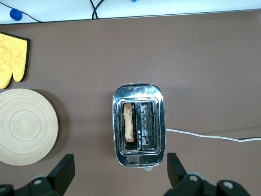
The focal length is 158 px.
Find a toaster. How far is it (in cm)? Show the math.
Location: (138, 96)
Endpoints: (137, 84), (141, 167)
Apparent size = √((141 - 137)² + (167 - 84)²) = 83 px
Physical size ≈ 24.4 cm
Distance from the camera = focal length × physical size / apparent size = 158 × 24.4 / 83 = 46.4 cm
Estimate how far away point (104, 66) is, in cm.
64.2
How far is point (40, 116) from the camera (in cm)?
62.6
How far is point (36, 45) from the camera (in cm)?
64.7
